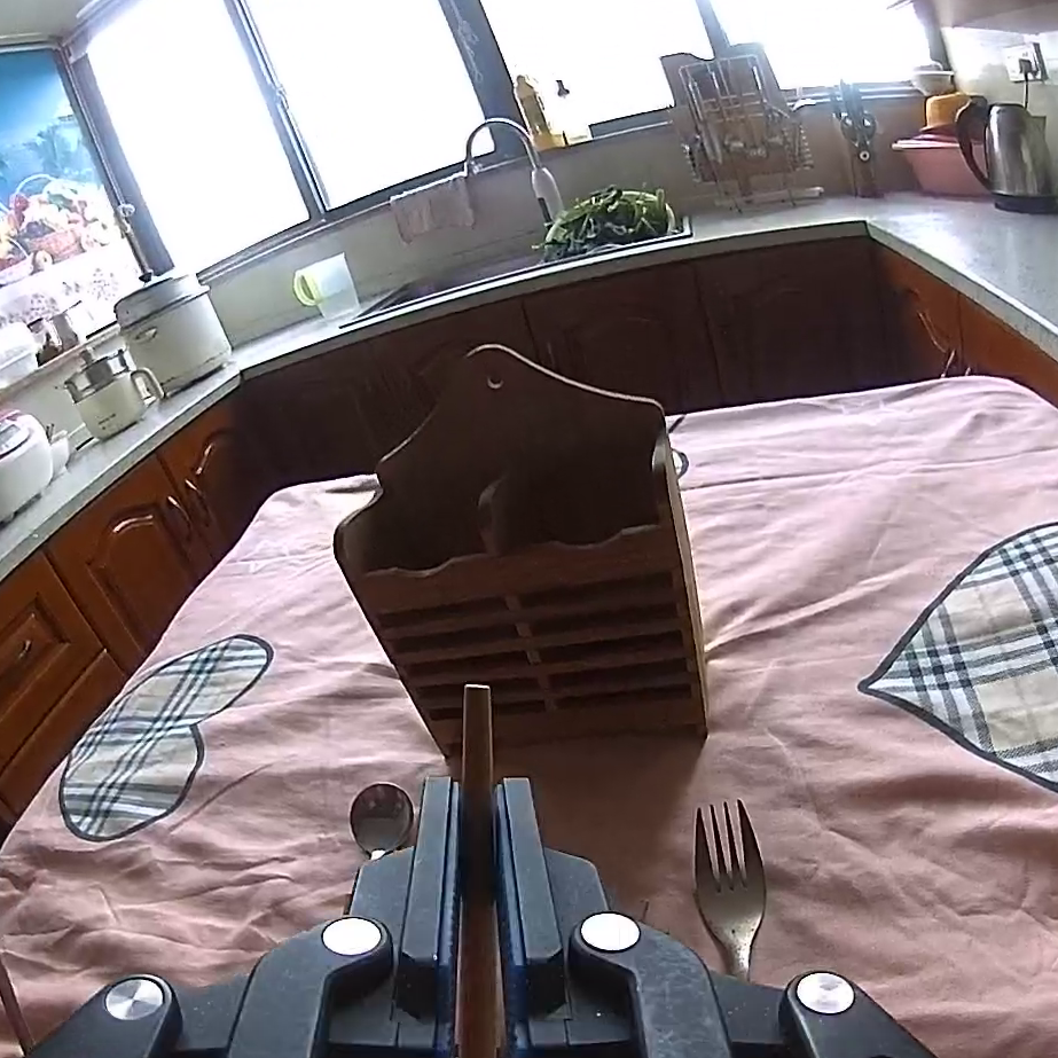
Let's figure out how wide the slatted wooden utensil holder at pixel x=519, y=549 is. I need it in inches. 5.9 inches
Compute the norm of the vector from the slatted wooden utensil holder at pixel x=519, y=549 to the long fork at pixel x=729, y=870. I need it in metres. 0.157 metres
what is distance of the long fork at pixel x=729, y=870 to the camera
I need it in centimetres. 25.7 centimetres
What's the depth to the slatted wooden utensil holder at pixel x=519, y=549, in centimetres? 28.7 centimetres
